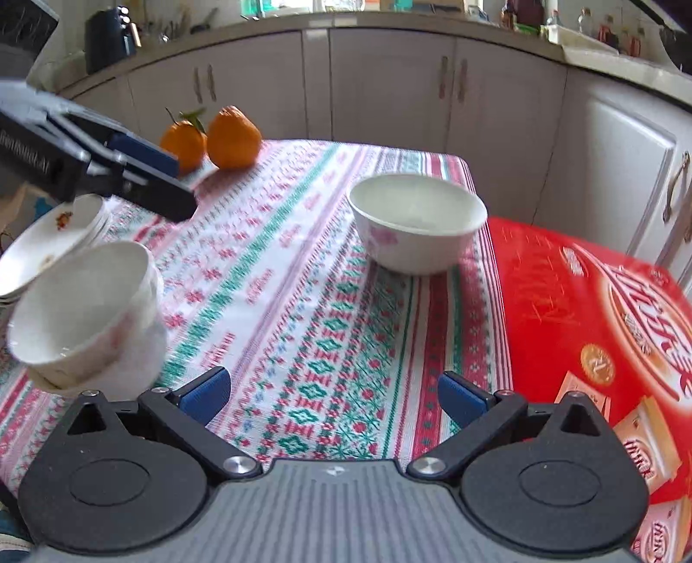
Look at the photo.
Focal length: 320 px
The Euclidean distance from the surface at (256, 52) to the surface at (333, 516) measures 116.6 cm.
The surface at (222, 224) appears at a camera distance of 32.1 cm.
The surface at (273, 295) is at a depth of 24.4 cm.
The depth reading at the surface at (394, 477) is 5.1 cm.
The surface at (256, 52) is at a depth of 81.0 cm.
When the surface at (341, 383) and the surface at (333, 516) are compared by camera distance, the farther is the surface at (341, 383).
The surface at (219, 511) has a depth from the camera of 4.0 cm.
